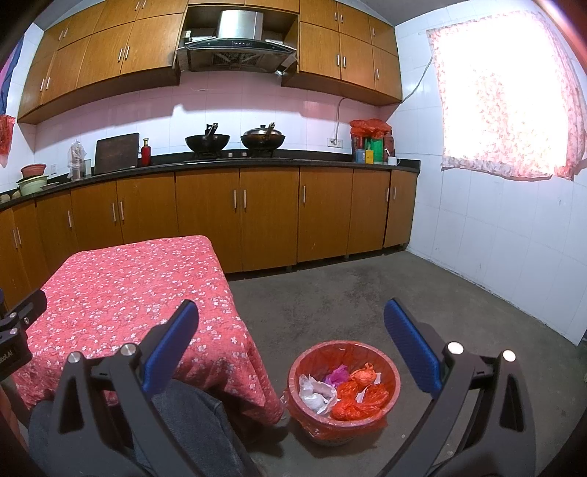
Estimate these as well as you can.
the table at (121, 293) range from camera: 0.377 meters
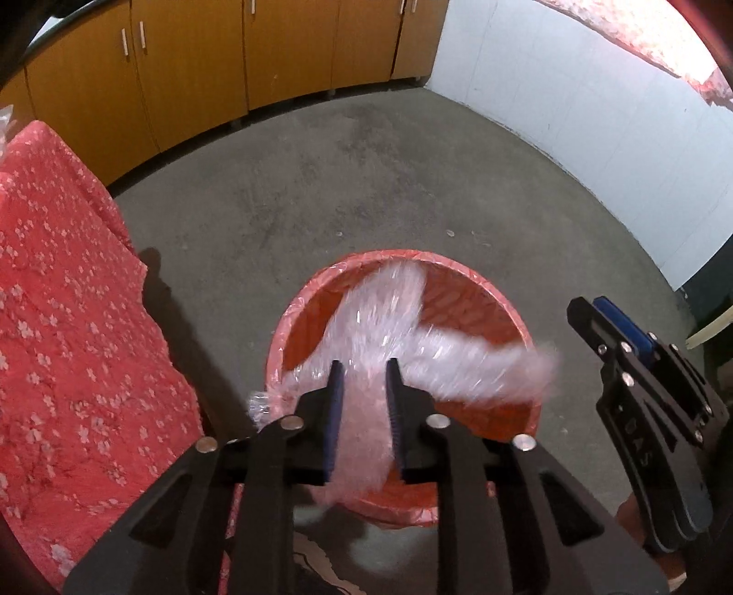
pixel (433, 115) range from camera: 1.169 meters
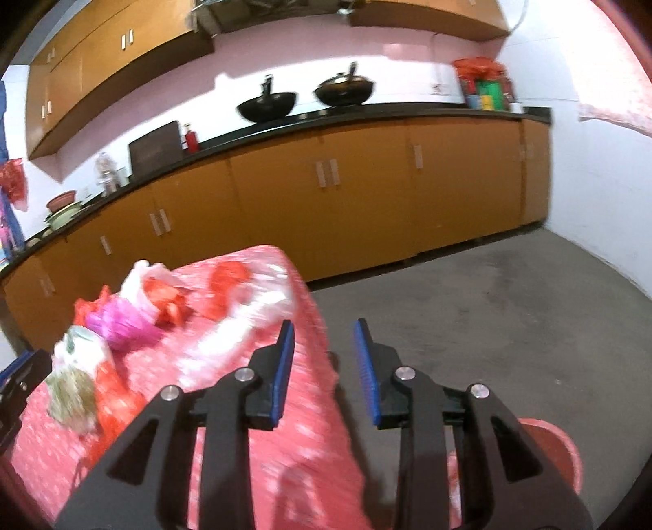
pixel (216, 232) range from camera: 1.023 meters
